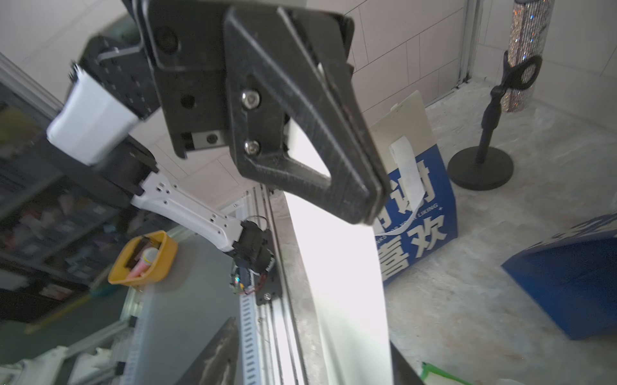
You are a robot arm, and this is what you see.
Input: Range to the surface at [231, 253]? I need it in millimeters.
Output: 485 millimeters.
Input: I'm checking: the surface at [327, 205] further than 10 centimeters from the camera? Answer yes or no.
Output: No.
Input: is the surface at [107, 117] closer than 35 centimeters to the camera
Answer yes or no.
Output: Yes.
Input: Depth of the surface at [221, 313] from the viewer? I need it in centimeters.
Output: 56.6 centimeters.
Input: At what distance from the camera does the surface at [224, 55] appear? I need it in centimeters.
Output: 9.3 centimeters.
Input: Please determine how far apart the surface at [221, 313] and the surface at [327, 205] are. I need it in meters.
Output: 0.597 meters.
